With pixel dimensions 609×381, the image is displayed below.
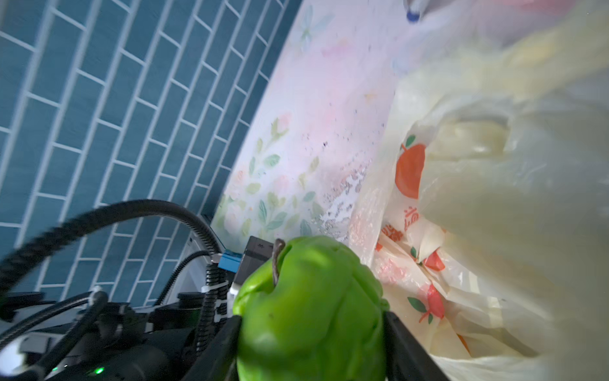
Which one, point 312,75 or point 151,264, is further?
point 151,264

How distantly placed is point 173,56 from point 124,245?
16.31 inches

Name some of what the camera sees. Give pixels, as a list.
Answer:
- green fruit (310, 300)

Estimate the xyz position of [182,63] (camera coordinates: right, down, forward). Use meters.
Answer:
(-0.253, -0.247, 0.475)

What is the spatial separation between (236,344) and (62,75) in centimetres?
53.0

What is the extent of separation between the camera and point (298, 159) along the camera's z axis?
420 mm

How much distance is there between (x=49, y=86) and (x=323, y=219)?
1.598 feet

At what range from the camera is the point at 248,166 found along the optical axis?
0.523m

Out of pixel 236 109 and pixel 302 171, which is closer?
pixel 302 171

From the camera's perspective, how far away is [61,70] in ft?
1.230

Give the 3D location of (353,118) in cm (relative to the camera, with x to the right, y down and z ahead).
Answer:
(8.1, -10.8, 35.8)

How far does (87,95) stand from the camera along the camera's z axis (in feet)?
1.325

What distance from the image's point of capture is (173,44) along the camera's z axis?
454 millimetres

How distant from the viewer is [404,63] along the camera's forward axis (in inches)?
12.65

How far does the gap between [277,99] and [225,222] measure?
0.975ft

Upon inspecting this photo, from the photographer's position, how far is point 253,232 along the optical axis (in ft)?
1.502

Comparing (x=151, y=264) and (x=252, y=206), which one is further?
(x=151, y=264)

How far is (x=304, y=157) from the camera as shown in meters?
0.412
